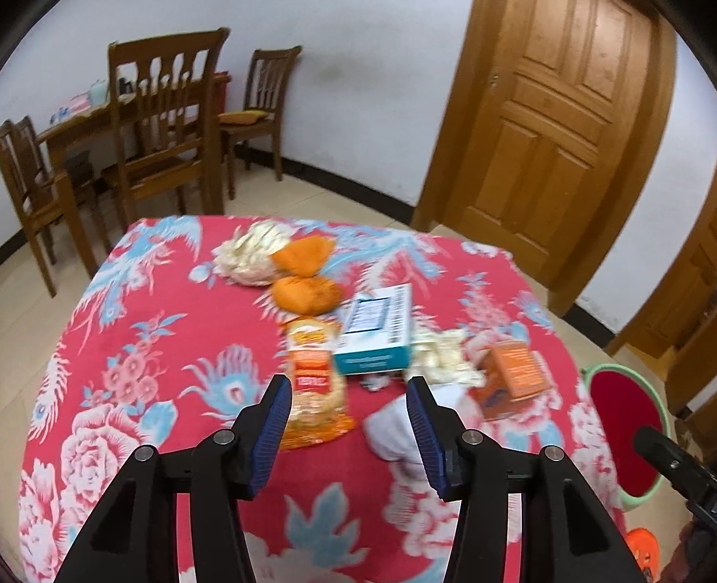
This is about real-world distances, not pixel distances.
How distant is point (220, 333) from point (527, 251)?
63.47 inches

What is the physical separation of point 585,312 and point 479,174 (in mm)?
929

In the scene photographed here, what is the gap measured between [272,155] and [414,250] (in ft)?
5.96

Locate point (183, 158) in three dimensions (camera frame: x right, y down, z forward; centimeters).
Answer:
(-65.7, -51.8, 85.1)

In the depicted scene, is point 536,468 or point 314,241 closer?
point 536,468

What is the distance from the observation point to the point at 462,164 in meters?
1.38

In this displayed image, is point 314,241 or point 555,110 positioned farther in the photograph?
point 555,110

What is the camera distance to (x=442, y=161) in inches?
48.90

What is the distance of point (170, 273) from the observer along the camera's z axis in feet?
0.83

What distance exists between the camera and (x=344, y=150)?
1515 millimetres

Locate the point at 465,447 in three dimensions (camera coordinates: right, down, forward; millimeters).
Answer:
(31, 44, 68)

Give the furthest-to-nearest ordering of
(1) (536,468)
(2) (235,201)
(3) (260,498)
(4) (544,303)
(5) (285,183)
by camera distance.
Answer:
(5) (285,183)
(2) (235,201)
(4) (544,303)
(3) (260,498)
(1) (536,468)

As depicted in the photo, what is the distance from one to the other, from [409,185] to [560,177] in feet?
2.70

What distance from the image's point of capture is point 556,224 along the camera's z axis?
1.23m

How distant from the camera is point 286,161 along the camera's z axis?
1.77 meters

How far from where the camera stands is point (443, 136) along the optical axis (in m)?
1.17

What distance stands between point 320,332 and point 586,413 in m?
0.30

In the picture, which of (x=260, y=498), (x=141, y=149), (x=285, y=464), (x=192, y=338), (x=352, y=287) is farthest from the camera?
(x=141, y=149)

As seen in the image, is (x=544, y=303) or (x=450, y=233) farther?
(x=450, y=233)

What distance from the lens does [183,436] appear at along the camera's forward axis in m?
0.15

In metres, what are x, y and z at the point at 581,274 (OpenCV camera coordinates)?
(1.088, -0.102, 1.075)

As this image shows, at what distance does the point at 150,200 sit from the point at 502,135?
2.09 metres

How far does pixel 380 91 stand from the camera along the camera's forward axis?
1.21 m
